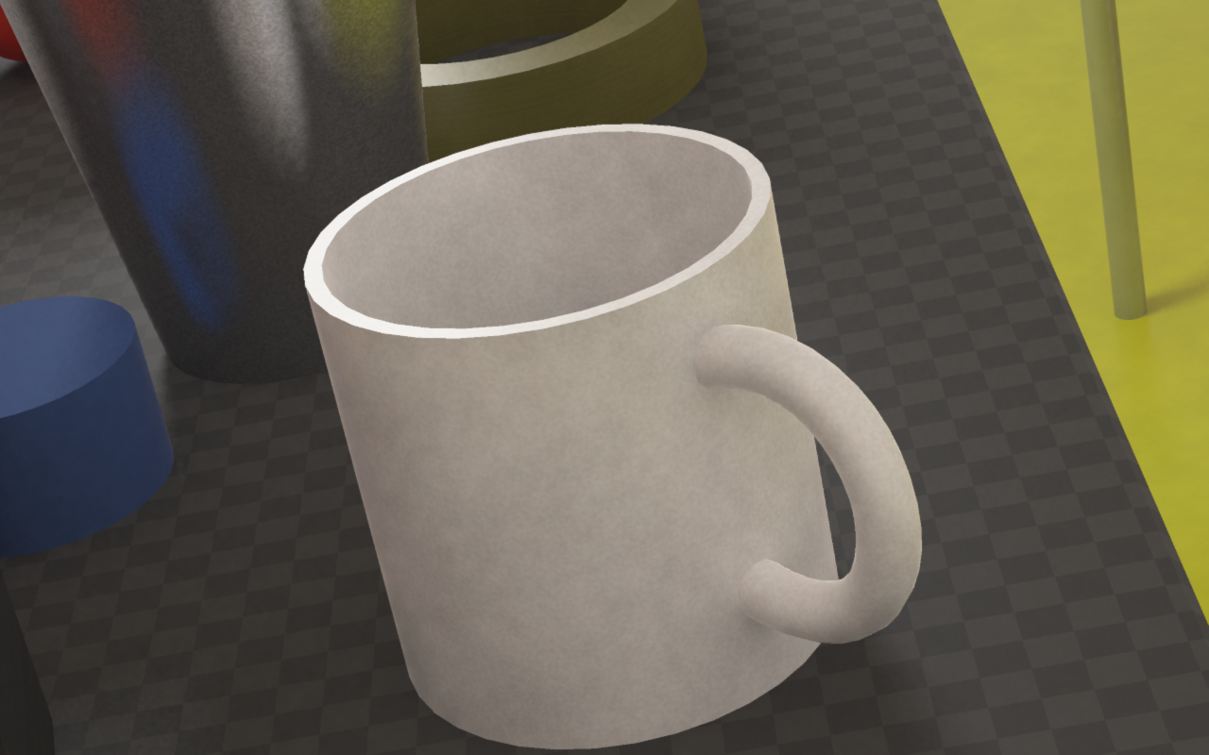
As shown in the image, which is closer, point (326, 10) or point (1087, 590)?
point (1087, 590)

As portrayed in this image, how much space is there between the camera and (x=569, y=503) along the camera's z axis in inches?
16.44

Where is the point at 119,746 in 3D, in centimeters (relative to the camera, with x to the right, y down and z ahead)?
(-8.4, 6.4, 46.6)

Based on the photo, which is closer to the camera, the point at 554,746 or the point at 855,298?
the point at 554,746

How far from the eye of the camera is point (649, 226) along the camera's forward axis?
0.473m

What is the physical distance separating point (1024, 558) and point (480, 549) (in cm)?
10.1

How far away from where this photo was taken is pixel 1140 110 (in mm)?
2651

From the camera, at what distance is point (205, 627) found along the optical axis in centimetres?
49.6

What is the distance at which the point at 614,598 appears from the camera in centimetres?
42.6

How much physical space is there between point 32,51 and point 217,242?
54mm

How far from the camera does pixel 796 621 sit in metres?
0.425

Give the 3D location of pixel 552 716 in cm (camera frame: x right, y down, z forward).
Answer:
(-0.9, 5.5, 43.8)

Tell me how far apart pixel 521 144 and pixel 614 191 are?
1.8 cm

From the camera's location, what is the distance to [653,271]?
478 mm

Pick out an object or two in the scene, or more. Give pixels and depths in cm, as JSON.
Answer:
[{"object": "mug", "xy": [601, 438], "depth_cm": 41.3}]

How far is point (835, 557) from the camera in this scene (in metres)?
0.477

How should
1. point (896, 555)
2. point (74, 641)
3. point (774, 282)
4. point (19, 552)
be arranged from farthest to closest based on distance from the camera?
point (19, 552), point (74, 641), point (774, 282), point (896, 555)

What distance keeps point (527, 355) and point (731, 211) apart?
0.213ft
